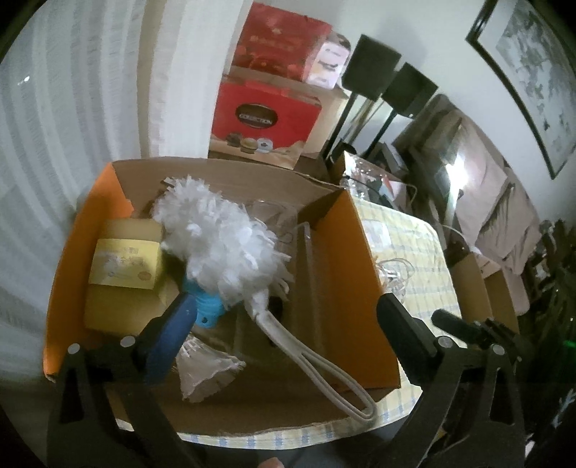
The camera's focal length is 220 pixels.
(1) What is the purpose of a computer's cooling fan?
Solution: A cooling fan moves air through the computer to carry heat away from its components.
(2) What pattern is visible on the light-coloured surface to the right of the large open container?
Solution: The surface has a pattern of lines resembling a grid or checks.
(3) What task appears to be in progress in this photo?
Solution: Handling items in an open box.
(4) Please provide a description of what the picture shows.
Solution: The picture shows a view from above of an open brown container holding a crumpled, whitish, fluffy-looking item with a long pale handle-like strip, a yellowish block-like object and other items, with dark gripper parts in the foreground and assorted objects in the background.
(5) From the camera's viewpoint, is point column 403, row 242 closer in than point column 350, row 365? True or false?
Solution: false
